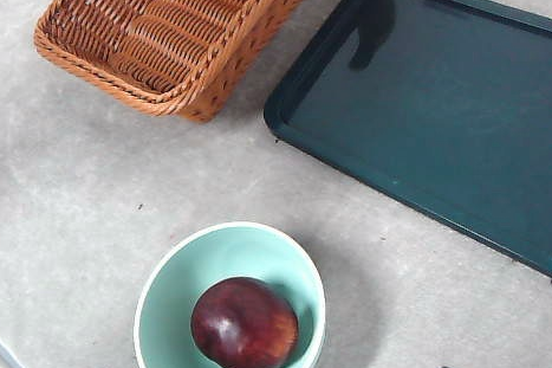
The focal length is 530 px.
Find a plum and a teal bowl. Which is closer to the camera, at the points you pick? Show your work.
Plum: at (244, 324), depth ≈ 30.4 cm
Teal bowl: at (161, 350), depth ≈ 33.7 cm
Comparison: 30.4 < 33.7
Closer: plum
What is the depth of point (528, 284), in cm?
31.9
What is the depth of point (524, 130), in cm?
35.0
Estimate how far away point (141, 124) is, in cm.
46.3
